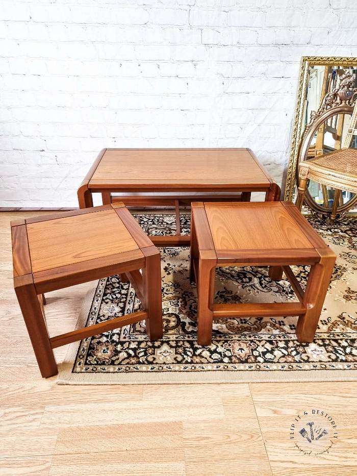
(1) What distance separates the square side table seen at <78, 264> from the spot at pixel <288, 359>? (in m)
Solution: 0.67 m.
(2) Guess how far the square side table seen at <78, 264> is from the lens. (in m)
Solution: 1.16 m.
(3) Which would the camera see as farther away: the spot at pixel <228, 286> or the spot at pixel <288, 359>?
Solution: The spot at pixel <228, 286>.
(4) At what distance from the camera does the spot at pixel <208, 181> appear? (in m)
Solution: 1.51 m.
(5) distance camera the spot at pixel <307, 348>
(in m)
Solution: 1.34 m.
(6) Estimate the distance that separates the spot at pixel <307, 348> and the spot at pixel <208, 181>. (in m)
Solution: 0.62 m.
